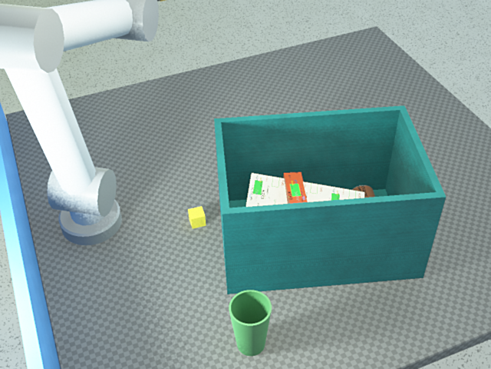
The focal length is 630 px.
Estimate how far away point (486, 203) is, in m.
1.361
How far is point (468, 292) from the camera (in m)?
1.192
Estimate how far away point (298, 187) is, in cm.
126.7
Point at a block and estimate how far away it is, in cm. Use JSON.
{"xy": [196, 217], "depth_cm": 130.5}
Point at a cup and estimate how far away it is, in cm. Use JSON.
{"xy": [250, 313], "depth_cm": 110.2}
